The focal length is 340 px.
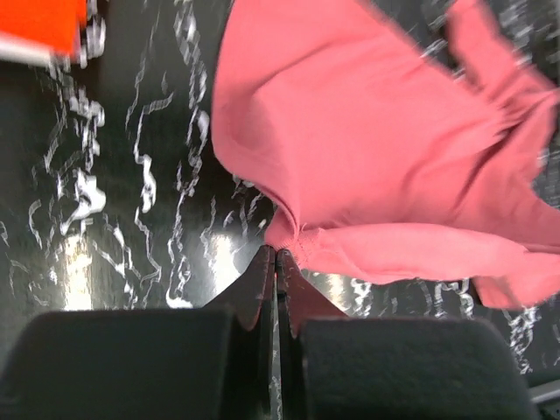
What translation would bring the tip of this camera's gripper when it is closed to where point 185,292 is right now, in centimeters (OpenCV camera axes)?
(-9.6, 6.2, 20.0)

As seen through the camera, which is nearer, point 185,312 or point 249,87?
point 185,312

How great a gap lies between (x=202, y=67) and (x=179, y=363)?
37.1 centimetres

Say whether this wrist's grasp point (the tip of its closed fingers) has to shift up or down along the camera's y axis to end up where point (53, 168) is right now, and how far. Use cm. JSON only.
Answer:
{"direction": "up", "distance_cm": 6.0}

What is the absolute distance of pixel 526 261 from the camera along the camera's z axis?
14.93 inches

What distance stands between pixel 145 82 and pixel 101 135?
6.8cm

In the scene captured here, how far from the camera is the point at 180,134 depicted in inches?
13.67

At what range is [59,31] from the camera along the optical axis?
0.246 m

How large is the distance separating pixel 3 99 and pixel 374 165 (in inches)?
14.94

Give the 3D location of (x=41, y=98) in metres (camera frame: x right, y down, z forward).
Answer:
(-0.215, -0.103, 0.303)

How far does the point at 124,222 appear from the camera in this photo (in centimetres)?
32.8

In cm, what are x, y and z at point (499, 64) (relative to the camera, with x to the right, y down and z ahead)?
(31.3, -21.4, 48.4)

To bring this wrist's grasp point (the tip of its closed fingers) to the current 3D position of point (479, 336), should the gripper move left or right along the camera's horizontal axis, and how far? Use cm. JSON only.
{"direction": "right", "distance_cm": 2.1}

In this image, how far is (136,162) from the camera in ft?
1.089

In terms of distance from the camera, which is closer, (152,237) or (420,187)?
(152,237)

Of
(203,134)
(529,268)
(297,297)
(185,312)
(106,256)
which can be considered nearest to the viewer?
(185,312)

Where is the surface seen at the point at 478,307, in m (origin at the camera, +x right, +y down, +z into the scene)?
(0.291, 0.140, 0.500)

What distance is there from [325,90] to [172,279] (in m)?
0.271

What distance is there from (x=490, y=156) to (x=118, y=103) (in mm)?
473

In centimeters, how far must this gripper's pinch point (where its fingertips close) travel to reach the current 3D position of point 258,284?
5.1

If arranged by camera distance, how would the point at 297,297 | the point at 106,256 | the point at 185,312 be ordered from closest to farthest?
1. the point at 185,312
2. the point at 297,297
3. the point at 106,256

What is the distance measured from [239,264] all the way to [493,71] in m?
0.447

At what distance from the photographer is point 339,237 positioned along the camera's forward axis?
279mm

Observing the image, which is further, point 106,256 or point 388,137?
point 388,137

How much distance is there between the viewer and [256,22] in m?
0.374

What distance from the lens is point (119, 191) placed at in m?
0.326

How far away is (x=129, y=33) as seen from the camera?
330 mm
